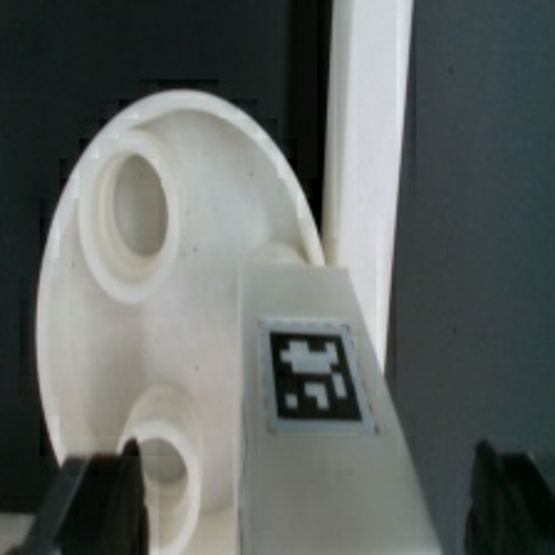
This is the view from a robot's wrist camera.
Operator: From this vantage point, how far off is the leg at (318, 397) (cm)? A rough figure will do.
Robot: 9 cm
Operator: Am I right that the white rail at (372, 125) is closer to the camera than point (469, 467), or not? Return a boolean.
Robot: True
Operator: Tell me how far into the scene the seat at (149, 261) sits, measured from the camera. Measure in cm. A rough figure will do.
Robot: 15 cm
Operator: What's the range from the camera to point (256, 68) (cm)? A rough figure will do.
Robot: 16 cm
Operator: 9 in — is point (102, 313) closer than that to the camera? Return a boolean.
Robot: True
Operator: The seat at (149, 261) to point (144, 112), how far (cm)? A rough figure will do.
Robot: 3 cm
